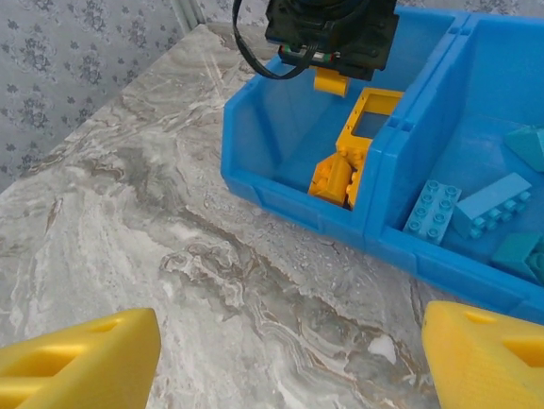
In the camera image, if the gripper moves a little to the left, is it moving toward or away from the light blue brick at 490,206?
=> away from
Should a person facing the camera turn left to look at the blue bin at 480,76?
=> yes
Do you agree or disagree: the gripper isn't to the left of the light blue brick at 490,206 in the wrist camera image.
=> disagree
